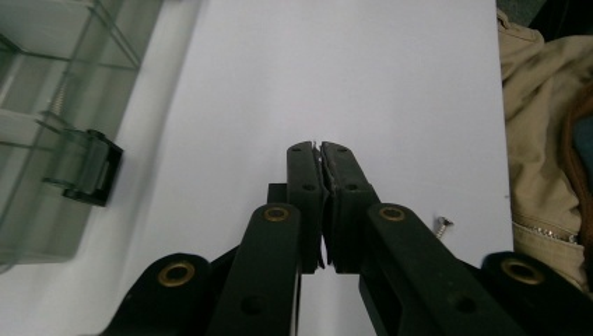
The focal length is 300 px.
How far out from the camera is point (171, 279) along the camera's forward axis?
58 mm

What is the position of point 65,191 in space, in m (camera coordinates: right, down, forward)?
(-0.083, 0.008, 0.109)

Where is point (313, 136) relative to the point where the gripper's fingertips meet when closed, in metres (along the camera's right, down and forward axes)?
(-0.001, -0.023, 0.035)

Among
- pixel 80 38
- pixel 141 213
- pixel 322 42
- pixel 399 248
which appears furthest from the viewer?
pixel 322 42

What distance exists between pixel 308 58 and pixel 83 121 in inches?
4.23

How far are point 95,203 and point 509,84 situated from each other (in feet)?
0.897

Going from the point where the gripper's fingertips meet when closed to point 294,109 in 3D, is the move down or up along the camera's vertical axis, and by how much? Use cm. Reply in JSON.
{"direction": "up", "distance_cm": 3.7}

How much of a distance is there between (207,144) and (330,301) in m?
0.090

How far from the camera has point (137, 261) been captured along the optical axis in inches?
5.10

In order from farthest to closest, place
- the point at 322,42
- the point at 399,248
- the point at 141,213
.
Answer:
the point at 322,42 > the point at 141,213 > the point at 399,248

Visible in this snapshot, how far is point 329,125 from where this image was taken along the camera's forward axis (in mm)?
151

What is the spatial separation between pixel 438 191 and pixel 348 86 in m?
0.068

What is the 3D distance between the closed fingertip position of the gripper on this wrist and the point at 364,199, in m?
0.035

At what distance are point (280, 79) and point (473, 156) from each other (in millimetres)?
104

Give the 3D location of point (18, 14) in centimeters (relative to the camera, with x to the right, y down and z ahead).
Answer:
(-11.7, -6.4, 12.7)

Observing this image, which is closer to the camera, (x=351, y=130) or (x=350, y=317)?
(x=350, y=317)

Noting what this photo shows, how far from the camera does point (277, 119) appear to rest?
15.0 centimetres

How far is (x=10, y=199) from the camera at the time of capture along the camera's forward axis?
0.094m

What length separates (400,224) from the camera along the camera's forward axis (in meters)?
0.069

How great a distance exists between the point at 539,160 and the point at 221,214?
205 mm

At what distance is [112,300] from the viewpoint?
12.5 cm

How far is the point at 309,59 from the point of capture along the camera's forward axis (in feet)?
0.528

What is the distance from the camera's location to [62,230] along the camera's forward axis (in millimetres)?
116

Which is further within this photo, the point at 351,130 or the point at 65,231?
the point at 351,130

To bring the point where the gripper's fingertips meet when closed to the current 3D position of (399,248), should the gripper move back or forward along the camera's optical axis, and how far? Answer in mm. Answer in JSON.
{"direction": "back", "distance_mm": 52}

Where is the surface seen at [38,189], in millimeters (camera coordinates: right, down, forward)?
(-86, 7, 100)

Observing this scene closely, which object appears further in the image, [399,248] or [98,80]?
[98,80]
